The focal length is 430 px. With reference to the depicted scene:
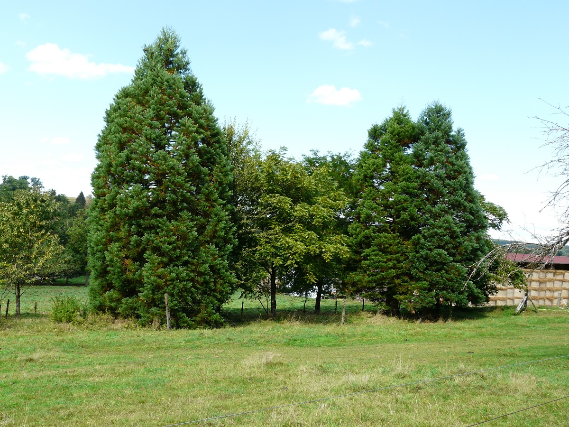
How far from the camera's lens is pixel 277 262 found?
2348 centimetres

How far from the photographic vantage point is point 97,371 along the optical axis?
35.7ft

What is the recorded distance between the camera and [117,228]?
21344 mm

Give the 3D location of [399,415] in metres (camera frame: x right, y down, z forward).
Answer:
(1.90, 3.34, 7.19)

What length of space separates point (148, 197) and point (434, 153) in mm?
17063

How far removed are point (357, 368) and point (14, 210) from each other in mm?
20310

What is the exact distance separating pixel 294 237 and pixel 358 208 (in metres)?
5.74

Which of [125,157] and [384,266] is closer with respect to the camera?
[125,157]

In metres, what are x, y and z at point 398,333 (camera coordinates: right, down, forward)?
(5.19, 5.45, 19.77)

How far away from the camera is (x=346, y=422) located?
682 centimetres

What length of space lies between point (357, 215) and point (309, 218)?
13.2 feet

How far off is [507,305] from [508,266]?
27.2 meters

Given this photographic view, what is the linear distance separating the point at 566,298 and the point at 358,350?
27629mm

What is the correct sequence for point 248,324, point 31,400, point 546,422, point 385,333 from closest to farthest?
point 546,422
point 31,400
point 385,333
point 248,324

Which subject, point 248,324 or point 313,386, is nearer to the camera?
point 313,386

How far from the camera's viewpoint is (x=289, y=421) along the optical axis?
6.85m

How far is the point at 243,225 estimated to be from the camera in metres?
24.7

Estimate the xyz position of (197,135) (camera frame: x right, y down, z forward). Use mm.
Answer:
(-4329, -3859, 21500)

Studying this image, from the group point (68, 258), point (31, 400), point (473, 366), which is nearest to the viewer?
point (31, 400)

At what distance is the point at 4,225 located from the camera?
72.4ft

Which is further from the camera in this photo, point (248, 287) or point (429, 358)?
point (248, 287)

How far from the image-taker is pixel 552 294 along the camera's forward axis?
116 ft

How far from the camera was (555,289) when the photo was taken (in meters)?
35.3
